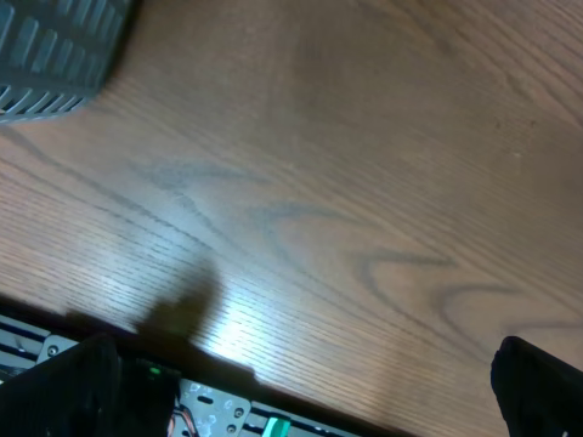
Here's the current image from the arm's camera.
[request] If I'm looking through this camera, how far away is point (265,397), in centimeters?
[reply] It's 42.2 centimeters away.
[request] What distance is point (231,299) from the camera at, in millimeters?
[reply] It's roughly 399 millimeters from the lens.
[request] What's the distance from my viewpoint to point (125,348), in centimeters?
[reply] The camera is 39.8 centimeters from point (125,348).
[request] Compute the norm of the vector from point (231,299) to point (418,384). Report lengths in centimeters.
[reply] Best guess: 23.1 centimeters.
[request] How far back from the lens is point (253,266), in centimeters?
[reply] 39.5 centimeters from the camera.
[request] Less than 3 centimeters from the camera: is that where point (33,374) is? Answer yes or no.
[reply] no
